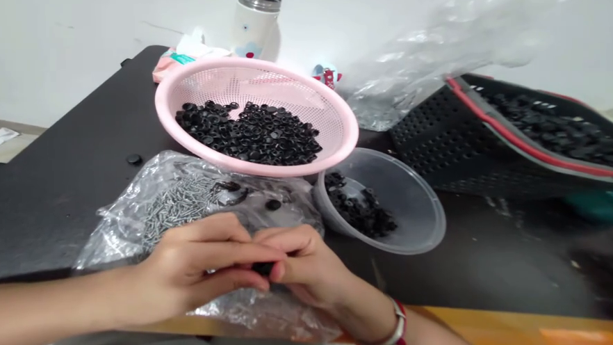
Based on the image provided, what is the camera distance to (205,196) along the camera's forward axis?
28.2cm

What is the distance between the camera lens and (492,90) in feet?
1.553

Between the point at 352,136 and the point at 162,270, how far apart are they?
0.286m

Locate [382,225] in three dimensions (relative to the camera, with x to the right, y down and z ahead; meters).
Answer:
(0.100, 0.094, 0.364)

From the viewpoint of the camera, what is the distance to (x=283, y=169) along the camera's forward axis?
24.5 cm

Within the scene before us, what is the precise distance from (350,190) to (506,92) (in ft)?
1.314

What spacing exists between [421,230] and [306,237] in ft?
0.612

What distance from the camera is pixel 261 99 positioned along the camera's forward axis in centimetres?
40.6

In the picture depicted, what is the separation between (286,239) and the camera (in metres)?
0.203

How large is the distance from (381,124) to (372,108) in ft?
0.220

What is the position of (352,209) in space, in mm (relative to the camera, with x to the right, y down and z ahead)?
(62, 67, 361)

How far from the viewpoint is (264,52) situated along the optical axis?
390mm

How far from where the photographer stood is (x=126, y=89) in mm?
291

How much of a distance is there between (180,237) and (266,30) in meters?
0.433

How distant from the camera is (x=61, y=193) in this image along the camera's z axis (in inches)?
8.09

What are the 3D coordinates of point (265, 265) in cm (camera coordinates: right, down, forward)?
(-3.2, 8.9, 17.6)

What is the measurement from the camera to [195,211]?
26.0 cm

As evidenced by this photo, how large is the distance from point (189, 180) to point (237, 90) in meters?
0.276
